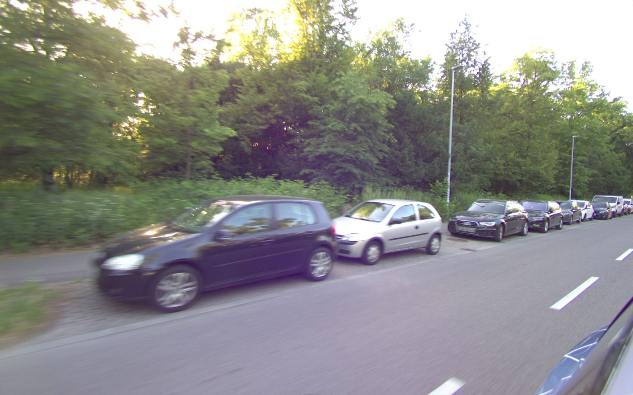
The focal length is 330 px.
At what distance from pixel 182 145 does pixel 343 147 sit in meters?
7.09

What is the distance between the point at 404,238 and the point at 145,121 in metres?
8.88

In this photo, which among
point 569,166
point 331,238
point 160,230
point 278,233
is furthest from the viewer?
point 569,166

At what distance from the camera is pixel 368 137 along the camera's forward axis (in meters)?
18.2

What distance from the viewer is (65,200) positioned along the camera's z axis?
8.23 metres

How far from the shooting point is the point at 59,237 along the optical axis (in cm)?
725

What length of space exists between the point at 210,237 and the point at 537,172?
31475mm

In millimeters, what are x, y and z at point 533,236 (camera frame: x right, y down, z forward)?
(9066, 1668, 13392)

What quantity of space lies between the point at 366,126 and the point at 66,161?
12020 mm

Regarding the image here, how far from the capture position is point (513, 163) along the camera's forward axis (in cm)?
2841

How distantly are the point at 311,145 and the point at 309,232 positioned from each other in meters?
11.1

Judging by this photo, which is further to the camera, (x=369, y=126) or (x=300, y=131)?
(x=300, y=131)

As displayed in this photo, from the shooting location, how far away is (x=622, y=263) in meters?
7.83

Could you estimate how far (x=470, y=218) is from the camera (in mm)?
12060

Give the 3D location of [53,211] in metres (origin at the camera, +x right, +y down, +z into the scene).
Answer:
(-6.00, 0.40, 7.59)

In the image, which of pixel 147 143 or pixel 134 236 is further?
pixel 147 143

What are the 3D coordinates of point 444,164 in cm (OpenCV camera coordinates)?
(767, -162, 1903)

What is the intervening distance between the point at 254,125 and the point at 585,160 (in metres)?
51.5

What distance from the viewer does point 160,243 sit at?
436 cm

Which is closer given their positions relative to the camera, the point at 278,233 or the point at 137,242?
the point at 137,242

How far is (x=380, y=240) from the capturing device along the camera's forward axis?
773cm

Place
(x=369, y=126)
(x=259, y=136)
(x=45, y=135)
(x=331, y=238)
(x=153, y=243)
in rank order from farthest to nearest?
1. (x=259, y=136)
2. (x=369, y=126)
3. (x=45, y=135)
4. (x=331, y=238)
5. (x=153, y=243)

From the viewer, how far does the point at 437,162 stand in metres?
18.1
